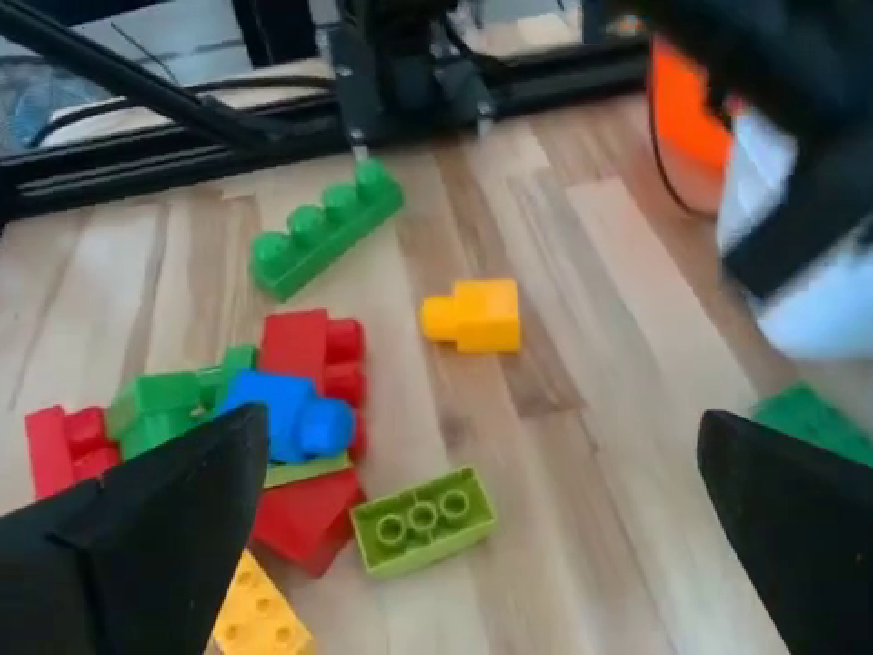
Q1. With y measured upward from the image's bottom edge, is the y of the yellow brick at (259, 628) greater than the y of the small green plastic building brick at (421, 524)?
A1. no

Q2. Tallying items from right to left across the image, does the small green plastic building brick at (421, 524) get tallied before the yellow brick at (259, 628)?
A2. yes

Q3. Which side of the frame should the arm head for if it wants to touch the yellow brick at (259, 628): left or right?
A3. left

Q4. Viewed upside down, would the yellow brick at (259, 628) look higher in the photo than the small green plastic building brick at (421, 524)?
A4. yes

